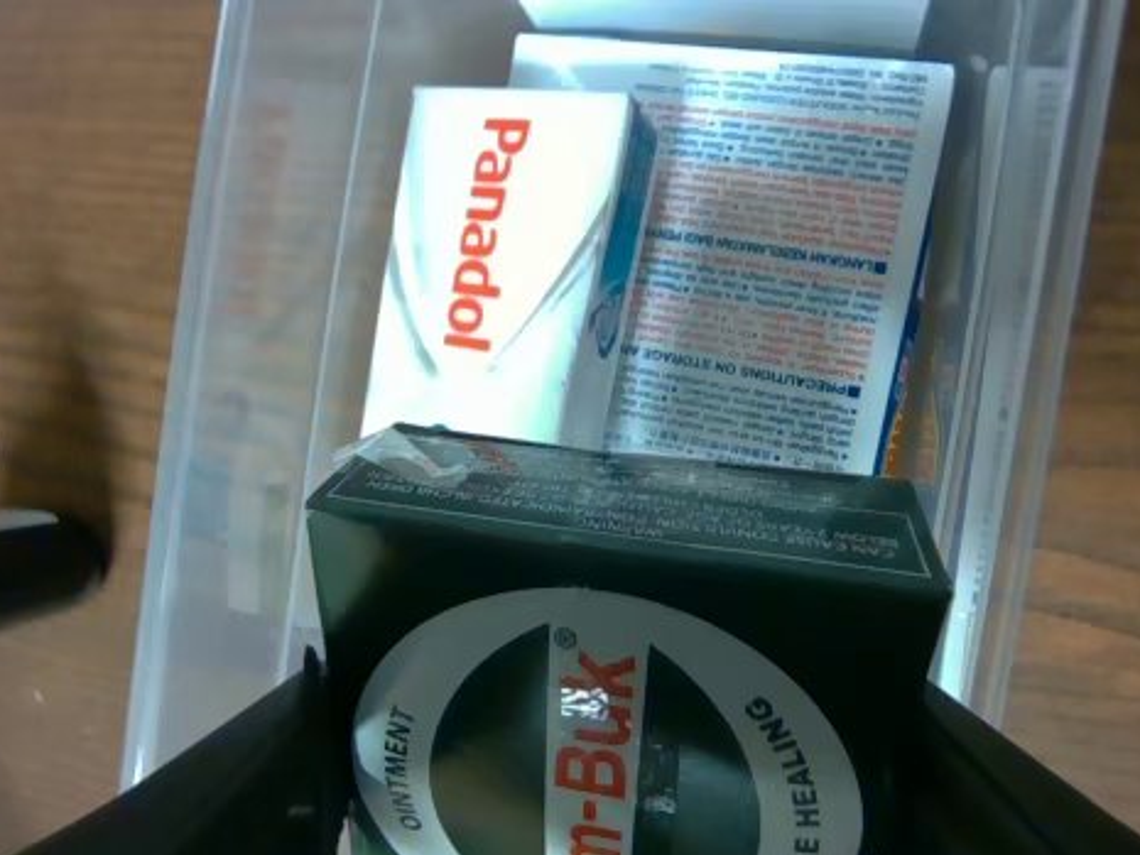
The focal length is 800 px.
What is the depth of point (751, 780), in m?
0.081
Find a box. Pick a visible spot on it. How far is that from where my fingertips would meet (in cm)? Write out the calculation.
Where the fingertips would meet: pixel (611, 729), depth ≈ 9.5 cm
Box: pixel (633, 625), depth ≈ 7.8 cm
Forward = object depth − fingertip depth = 7.8 − 9.5 = -1.7 cm
Right of the fingertips ≈ 0.2 cm
Down from the fingertips ≈ -1.6 cm
Straight-line distance = √(forward² + right² + down²) = √((-1.7)² + 0.2² + (-1.6)²) = 2.3 cm
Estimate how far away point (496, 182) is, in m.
0.157
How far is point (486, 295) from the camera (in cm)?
15.7
